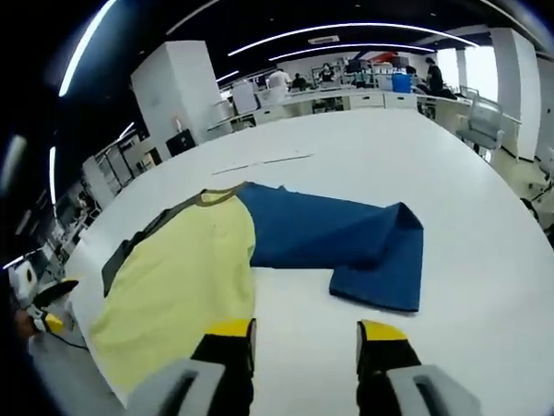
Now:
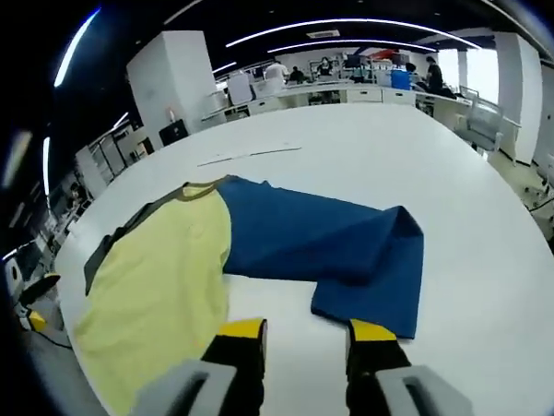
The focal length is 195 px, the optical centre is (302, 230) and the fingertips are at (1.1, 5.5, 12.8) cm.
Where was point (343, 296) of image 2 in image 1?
[356, 279]
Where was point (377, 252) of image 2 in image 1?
[382, 242]
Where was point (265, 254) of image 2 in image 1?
[286, 248]
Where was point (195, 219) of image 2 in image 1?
[218, 221]
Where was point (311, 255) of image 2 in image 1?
[327, 246]
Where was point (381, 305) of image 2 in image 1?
[388, 286]
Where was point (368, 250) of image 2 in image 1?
[374, 241]
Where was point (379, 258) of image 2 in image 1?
[384, 248]
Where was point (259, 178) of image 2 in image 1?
[275, 184]
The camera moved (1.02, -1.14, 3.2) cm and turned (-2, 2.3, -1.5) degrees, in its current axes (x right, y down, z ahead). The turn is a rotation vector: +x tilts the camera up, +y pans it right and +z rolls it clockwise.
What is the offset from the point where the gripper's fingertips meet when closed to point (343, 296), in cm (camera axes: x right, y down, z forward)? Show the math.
Same point in image 1: (356, 279)
Lens distortion: small
With the camera's turn undone = (356, 279) rotated by (2, -2.3, 1.5) degrees = (346, 273)
Shift in y = 273 - 296 = -23 px
Pixels from centre = 273 - 230 = 43 px
Depth = (focal length * move down - pixels from centre * move ahead) / shift = (195 * (-1.14) - 43 * 3.2) / (-23) = (-222.3 - 137.6) / (-23) = -359.9 / (-23) = 15.6 cm
Right of the camera ~ 3.5 cm
Down from the camera ~ 5.6 cm
From the fingertips = (right, down, depth) - fingertips = (3.5, 5.6, 15.6) - (1.1, 5.5, 12.8) = (2.4, 0.1, 2.8) cm
Is that point where the fingertips would close? no
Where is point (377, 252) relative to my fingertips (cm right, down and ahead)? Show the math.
Same point in image 1: (382, 242)
Lens distortion: small
With the camera's turn undone = (382, 242) rotated by (2, -2.3, 1.5) degrees = (373, 237)
Shift in y = 237 - 252 = -15 px
Pixels from centre = 237 - 230 = 7 px
Depth = (focal length * move down - pixels from centre * move ahead) / shift = (195 * (-1.14) - 7 * 3.2) / (-15) = (-222.3 - 22.4) / (-15) = -244.7 / (-15) = 16.3 cm
Right of the camera ~ 6.6 cm
Down from the camera ~ 1.9 cm
From the fingertips = (right, down, depth) - fingertips = (6.6, 1.9, 16.3) - (1.1, 5.5, 12.8) = (5.5, -3.6, 3.5) cm
Is that point where the fingertips would close? no
